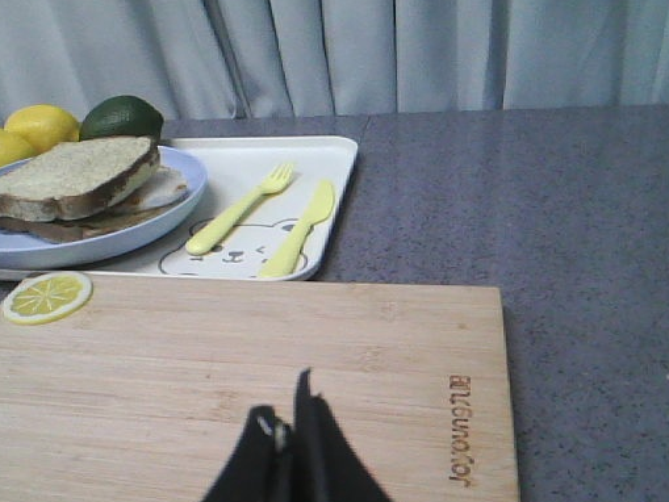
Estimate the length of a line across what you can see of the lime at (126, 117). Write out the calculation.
Actual span ≈ 7.5 cm
Edges: (86, 117), (162, 117)
Span in the image = 162 - 86 = 76 px
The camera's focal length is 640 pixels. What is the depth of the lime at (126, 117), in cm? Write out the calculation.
Distance from the camera = focal length × actual span / span in the image = 640 × 7.5 / 76 = 63.2 cm
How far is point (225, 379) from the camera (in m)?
0.355
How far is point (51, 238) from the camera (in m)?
0.506
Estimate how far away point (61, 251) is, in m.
0.466
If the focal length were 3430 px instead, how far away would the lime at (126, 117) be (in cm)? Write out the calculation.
Distance from the camera = focal length × actual span / span in the image = 3430 × 7.5 / 76 = 338.5 cm
